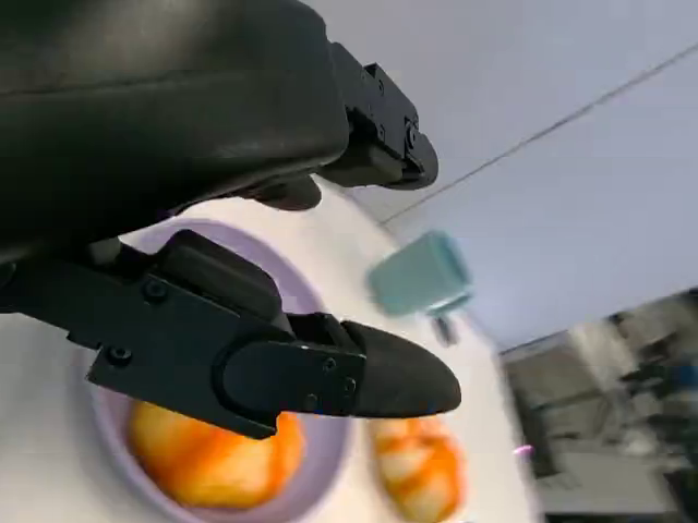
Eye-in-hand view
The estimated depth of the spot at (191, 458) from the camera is 20 cm.
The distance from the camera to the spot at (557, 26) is 41 cm.
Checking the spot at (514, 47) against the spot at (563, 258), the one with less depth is the spot at (514, 47).
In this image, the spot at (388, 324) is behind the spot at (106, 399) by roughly 27 cm.
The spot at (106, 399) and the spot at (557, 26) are 48 cm apart.
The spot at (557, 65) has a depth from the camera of 44 cm.
